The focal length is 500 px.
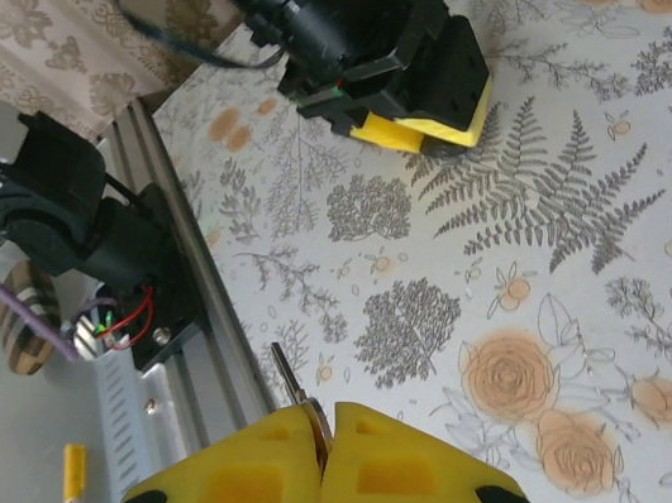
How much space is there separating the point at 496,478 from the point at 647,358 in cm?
17.4

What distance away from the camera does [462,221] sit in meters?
0.282

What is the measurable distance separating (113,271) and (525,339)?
0.296 m

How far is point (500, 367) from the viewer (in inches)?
9.21

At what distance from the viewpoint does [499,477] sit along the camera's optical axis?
67 mm

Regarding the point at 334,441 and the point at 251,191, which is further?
the point at 251,191

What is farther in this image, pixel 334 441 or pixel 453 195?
pixel 453 195

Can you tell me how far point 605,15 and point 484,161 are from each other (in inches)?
4.41

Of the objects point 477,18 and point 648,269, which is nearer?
point 648,269

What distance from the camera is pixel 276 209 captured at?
0.375 metres

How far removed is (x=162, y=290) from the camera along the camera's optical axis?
1.277 ft

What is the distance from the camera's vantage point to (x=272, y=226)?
0.368 m

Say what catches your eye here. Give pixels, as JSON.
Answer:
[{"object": "key", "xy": [287, 374]}]

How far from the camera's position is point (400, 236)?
30.0cm

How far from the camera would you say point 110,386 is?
38.4cm

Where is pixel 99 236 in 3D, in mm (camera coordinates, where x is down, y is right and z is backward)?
(-11, -176, -358)

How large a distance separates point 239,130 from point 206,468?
42.1 centimetres

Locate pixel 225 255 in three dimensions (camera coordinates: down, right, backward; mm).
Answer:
(3, -86, -382)
